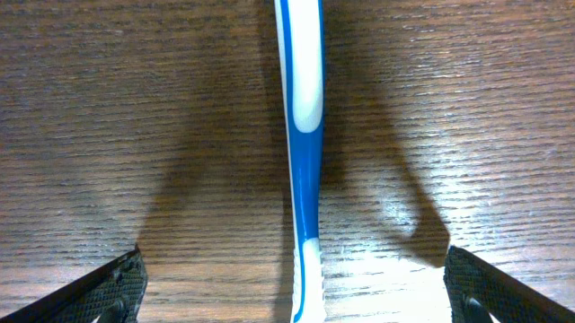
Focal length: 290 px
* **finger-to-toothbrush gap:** 74 millimetres
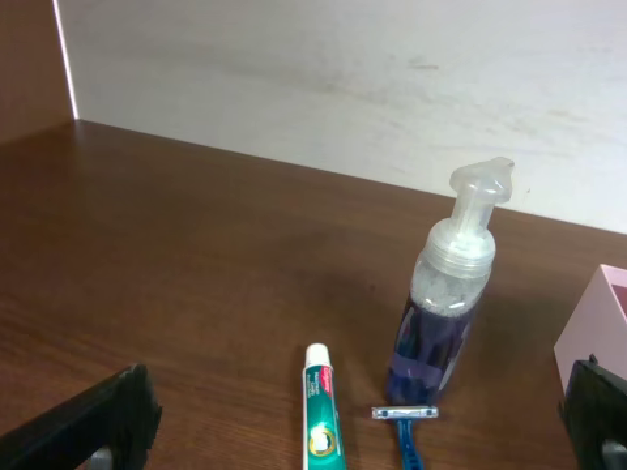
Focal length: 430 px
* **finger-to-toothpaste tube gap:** 178 millimetres
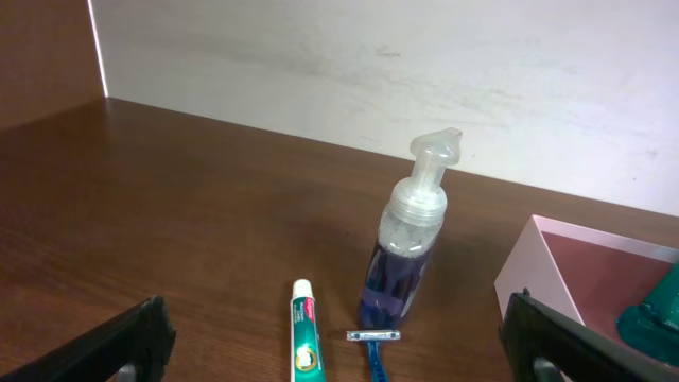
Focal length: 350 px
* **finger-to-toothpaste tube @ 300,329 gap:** 190 millimetres
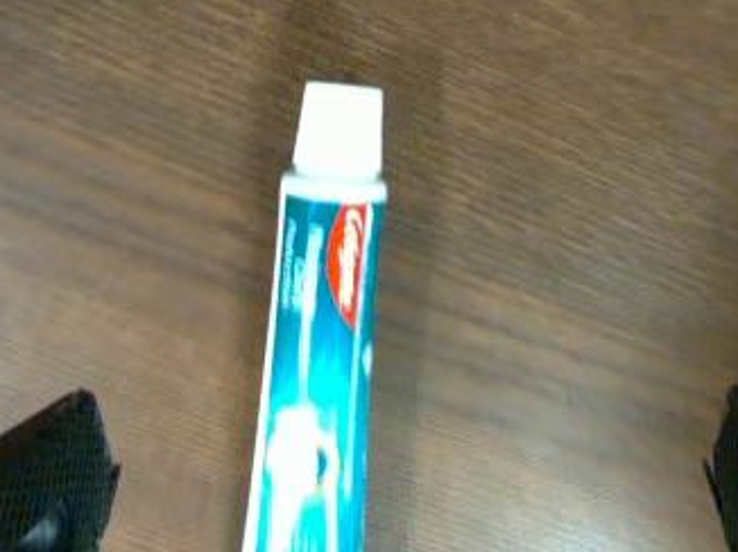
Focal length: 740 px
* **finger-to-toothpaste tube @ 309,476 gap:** 65 millimetres
